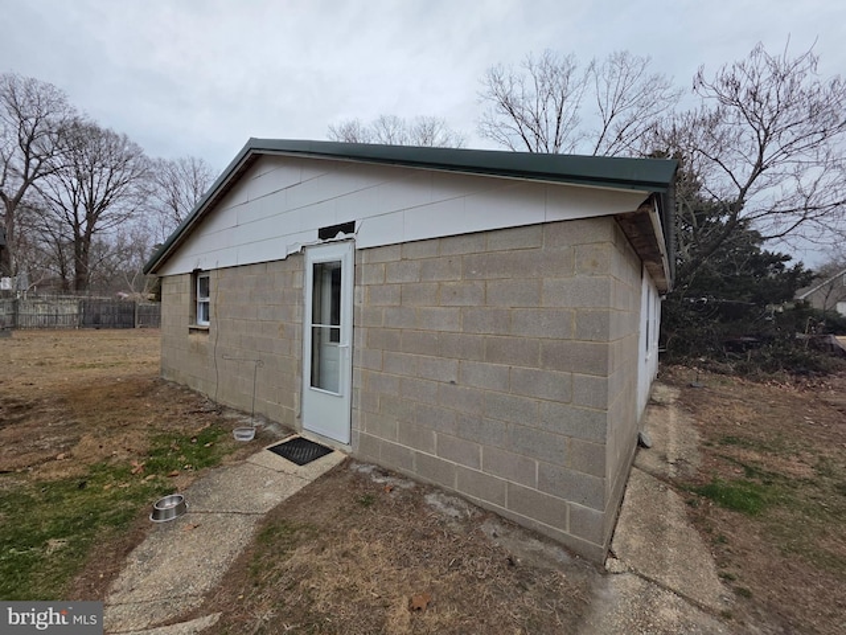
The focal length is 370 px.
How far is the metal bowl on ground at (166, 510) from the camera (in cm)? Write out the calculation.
Edge pixels: (149, 517), (187, 503)
Actual size: about 32.5 cm
Size in pixels = sqrt((187 - 149)^2 + (517 - 503)^2) = 40 px
Depth = focal length * actual size / size in pixels = 370 * 32.5 / 40 = 300.6 cm
